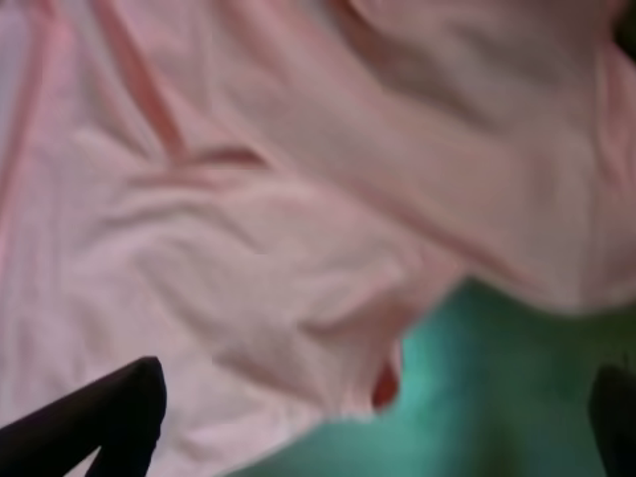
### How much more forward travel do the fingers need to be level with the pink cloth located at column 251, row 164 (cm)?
17.4 centimeters

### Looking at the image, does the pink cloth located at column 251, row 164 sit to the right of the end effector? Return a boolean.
False

